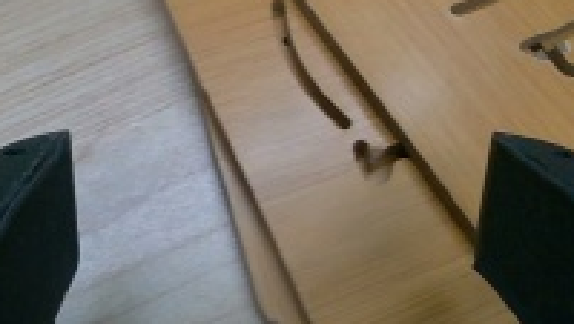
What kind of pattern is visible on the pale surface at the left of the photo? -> The pale surface displays a streaked pattern resembling wood grain.
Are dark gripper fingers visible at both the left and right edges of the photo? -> Yes, a dark gripper finger is visible at each of those edges.
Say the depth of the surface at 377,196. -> 12.2 centimetres
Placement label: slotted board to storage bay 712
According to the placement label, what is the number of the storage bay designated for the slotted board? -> The designated storage bay is number 712.
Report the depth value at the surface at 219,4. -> 13.8 centimetres
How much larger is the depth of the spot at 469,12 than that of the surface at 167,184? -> 2.0 centimetres
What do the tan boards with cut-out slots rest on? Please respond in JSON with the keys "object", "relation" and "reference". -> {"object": "tan boards with cut-out slots", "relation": "on", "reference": "pale surface with a wood-like appearance"}
